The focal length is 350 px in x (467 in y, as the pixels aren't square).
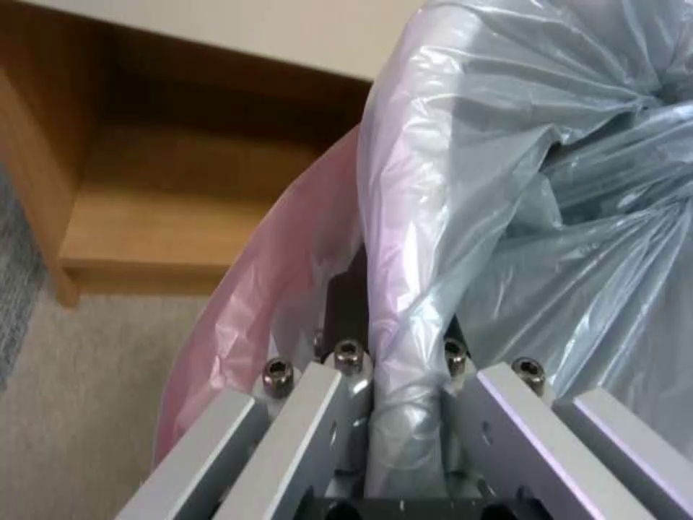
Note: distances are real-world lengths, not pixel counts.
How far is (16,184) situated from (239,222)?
220 millimetres

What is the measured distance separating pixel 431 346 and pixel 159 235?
415mm

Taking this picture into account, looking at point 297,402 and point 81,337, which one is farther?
point 81,337

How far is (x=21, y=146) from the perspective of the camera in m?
0.30

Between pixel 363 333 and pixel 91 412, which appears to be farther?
pixel 91 412

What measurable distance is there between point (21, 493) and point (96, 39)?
398 mm

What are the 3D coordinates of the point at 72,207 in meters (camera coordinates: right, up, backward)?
(-0.317, 0.044, -0.403)

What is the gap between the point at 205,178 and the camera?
492mm

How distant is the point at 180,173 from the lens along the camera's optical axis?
18.99 inches

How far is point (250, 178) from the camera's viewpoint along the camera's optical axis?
1.697ft

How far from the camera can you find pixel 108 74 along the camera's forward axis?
1.656 ft

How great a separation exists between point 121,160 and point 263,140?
0.650 feet

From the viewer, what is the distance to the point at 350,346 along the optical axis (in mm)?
99

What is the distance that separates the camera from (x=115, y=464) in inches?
14.03

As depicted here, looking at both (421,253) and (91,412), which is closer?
(421,253)

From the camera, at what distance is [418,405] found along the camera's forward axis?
0.301 feet

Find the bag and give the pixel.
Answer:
(541, 216)

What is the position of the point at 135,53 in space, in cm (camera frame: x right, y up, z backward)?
(-32.8, 23.8, -54.1)
